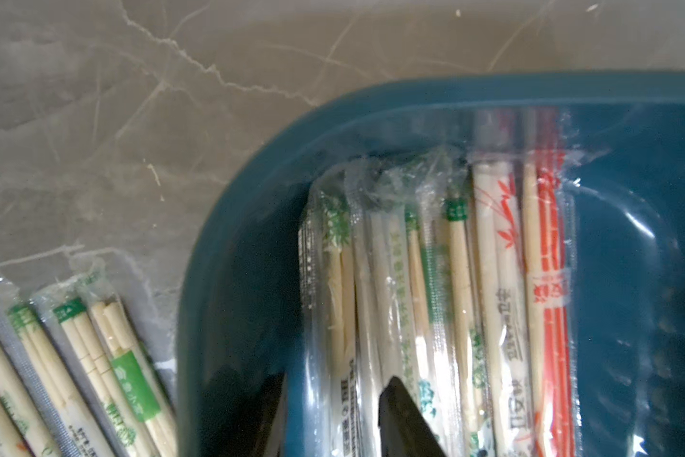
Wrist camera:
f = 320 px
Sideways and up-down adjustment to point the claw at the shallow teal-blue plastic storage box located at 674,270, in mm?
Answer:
right: 127 mm / up: 18 mm
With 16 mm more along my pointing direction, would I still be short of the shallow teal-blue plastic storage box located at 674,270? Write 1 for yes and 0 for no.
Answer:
1
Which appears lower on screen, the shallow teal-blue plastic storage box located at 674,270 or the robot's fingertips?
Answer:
the robot's fingertips
